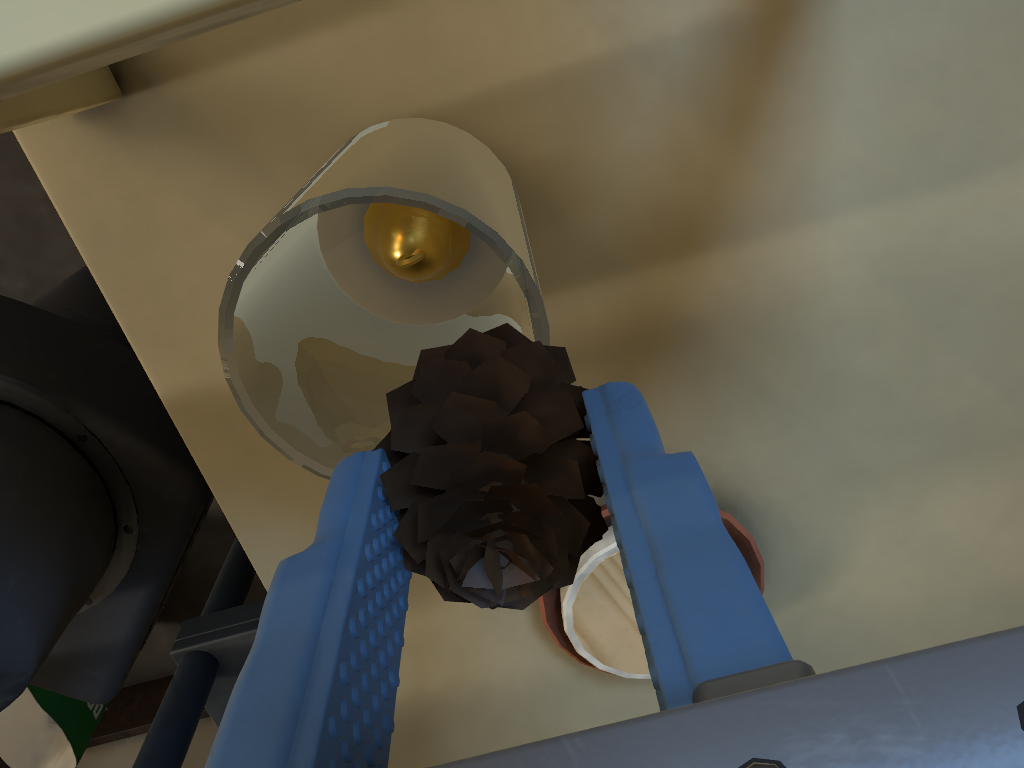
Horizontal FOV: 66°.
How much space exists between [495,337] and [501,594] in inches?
2.32

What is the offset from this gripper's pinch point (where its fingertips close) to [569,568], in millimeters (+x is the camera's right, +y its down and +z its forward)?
(13, 17, -17)

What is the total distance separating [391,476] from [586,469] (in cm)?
3.4

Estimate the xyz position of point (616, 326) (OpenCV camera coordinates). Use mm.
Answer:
(43, -23, 320)

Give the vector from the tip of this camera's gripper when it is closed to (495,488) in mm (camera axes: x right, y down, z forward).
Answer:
(1, 2, -29)

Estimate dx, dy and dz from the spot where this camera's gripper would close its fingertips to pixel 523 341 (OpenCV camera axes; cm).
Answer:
(0.6, -2.4, 1.2)

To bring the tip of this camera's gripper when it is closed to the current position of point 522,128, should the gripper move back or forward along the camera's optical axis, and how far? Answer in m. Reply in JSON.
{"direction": "forward", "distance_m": 0.131}

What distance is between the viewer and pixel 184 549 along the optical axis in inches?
19.04

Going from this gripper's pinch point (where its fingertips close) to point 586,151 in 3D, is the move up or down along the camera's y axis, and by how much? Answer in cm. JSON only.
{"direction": "up", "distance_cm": 10.1}

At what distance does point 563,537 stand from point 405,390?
0.156ft

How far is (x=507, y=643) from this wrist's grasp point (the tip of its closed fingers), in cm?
26.3

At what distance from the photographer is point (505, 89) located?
27.9 centimetres

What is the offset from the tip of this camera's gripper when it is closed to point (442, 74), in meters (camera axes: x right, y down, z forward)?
(-0.021, -0.124, 0.122)

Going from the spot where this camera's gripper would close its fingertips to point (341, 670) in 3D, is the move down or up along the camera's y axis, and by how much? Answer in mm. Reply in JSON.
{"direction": "down", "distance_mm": 22}

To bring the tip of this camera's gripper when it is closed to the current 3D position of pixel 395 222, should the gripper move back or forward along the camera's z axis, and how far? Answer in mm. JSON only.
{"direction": "forward", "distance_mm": 112}

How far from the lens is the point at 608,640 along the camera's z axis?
353 millimetres

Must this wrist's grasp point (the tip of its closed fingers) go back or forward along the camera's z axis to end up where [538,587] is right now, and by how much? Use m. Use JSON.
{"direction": "back", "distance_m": 0.026}

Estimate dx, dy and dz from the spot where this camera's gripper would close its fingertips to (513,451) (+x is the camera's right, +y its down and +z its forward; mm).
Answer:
(3, -3, -14)

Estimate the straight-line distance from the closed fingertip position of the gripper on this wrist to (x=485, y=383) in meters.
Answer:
0.018

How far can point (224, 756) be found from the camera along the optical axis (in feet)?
0.300
